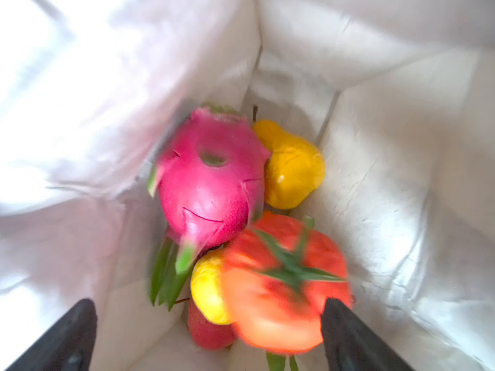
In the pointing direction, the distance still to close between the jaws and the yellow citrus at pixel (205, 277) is 57 millimetres.
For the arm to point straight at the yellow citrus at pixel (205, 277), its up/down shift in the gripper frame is 47 millimetres down.
